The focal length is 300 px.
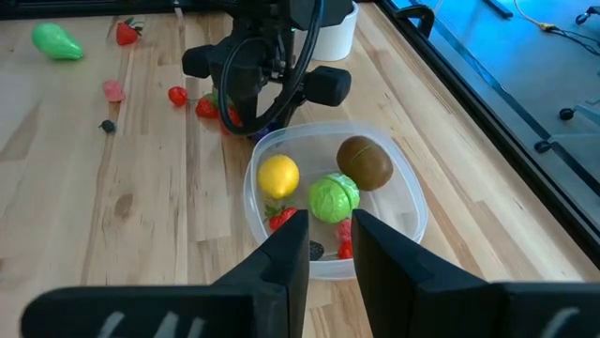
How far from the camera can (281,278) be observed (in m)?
0.061

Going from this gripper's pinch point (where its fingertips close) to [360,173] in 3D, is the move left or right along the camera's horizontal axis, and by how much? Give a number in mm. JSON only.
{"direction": "right", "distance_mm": 48}

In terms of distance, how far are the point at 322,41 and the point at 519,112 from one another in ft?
6.824

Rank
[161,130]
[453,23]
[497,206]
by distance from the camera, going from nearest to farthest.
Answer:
[497,206] < [161,130] < [453,23]

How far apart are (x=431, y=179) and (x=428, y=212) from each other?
0.165 ft

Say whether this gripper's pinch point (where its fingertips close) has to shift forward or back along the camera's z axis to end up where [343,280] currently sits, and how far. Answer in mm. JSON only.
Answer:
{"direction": "forward", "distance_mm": 182}

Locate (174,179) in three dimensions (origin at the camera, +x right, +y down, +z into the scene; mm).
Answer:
(-149, 10, 349)

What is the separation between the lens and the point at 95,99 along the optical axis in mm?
425

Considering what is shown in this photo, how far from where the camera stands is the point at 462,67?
2.331 meters

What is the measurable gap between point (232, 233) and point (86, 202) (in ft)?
0.531

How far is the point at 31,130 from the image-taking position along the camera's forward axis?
381 mm

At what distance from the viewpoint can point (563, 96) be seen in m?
2.165

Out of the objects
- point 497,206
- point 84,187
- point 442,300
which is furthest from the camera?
point 497,206

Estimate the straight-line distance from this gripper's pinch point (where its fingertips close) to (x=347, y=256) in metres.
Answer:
0.198

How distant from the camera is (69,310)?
0.036 metres

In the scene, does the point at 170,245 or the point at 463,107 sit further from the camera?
the point at 463,107

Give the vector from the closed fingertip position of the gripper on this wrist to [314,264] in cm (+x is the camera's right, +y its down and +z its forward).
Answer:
(-0.1, 6.8, 17.4)

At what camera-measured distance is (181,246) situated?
0.987 feet

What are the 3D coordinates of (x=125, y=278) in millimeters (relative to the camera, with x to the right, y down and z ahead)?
(-165, 99, 278)

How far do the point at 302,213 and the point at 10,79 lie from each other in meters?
0.563

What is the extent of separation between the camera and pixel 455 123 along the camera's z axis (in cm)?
44.7

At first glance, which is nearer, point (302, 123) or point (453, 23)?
point (302, 123)

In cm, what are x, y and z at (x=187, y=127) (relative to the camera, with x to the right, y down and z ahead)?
(-15.5, -5.8, 40.4)

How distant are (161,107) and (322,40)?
272mm

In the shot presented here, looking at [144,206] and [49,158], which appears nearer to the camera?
[144,206]

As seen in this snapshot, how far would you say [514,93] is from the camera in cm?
215.7

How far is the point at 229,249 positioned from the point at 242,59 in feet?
0.590
